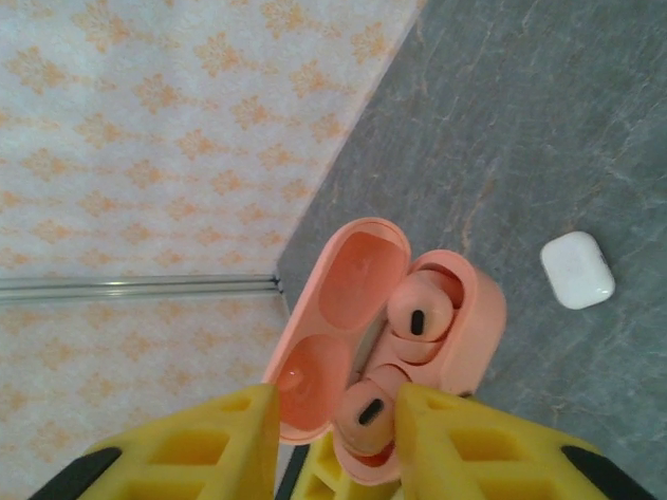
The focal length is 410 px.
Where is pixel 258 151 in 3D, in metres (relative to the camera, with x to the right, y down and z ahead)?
(-0.118, -0.155, 0.649)

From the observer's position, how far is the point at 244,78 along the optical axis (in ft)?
1.774

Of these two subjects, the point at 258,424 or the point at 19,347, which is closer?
the point at 258,424

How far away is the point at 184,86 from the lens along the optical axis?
52.6 centimetres

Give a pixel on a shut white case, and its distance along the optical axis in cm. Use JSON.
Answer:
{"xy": [577, 270], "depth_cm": 32.5}

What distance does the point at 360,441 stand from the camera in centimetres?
9.8

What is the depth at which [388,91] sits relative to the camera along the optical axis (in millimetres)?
569

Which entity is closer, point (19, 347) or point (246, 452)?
point (246, 452)

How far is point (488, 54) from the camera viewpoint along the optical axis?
0.424 metres

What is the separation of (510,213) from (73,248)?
69.1 cm

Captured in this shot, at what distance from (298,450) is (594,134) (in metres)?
0.341

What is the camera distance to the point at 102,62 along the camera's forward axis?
1.559 ft

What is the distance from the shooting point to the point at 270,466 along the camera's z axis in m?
0.082

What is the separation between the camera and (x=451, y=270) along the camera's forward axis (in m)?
0.099

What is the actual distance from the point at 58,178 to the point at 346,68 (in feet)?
1.427

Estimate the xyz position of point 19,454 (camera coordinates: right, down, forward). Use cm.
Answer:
(-46.1, 30.0, 60.9)

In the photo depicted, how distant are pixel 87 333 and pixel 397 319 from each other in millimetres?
807

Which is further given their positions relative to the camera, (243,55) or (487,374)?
(243,55)
